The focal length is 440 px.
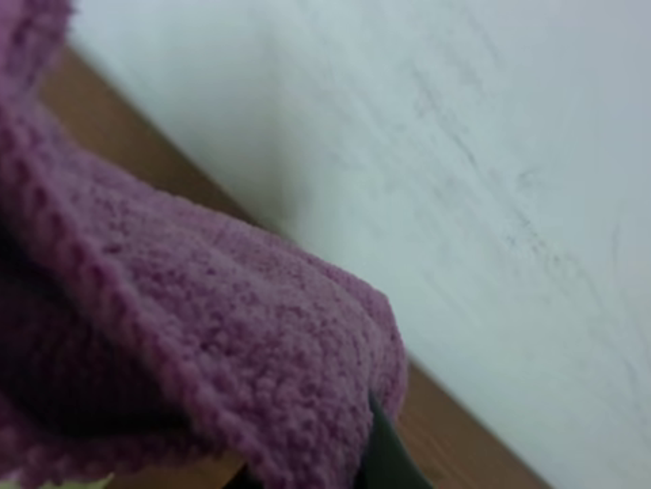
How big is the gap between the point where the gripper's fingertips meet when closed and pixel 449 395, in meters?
0.362

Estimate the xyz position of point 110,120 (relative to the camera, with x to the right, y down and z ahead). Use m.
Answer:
(-0.142, -0.082, 0.290)

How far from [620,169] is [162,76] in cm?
28.0

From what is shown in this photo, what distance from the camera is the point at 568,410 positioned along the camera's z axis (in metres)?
0.393

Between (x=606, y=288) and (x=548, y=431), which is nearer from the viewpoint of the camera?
(x=606, y=288)

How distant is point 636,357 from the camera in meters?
0.318

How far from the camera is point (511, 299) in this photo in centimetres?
32.3

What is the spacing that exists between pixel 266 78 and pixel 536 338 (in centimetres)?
27.7

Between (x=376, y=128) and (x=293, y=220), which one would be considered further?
(x=293, y=220)

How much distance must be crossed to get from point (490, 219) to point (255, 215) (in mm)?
177

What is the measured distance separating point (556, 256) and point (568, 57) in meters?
0.128

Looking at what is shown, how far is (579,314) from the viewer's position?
0.309 metres

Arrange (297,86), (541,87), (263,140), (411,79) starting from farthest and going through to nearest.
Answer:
(263,140)
(297,86)
(411,79)
(541,87)

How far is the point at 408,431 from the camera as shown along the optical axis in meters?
0.366

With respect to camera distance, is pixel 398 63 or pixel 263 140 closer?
pixel 398 63

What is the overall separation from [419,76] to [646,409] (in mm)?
328

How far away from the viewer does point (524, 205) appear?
0.267m

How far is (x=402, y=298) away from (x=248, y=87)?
201mm

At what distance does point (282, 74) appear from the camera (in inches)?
10.46

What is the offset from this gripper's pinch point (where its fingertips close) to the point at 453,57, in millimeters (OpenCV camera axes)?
(66, -130, 130)

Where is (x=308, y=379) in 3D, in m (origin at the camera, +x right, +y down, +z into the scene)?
(-0.003, 0.023, 0.076)

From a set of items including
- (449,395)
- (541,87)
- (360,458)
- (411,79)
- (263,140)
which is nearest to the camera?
(360,458)

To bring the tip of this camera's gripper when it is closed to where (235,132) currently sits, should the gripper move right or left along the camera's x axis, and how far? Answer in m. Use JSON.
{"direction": "left", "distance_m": 0.062}

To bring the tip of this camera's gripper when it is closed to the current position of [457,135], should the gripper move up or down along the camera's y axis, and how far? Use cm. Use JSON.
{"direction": "up", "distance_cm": 9.7}

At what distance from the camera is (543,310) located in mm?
319

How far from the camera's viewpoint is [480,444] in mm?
428

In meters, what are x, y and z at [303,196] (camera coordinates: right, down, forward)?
(-0.016, -0.035, 0.325)
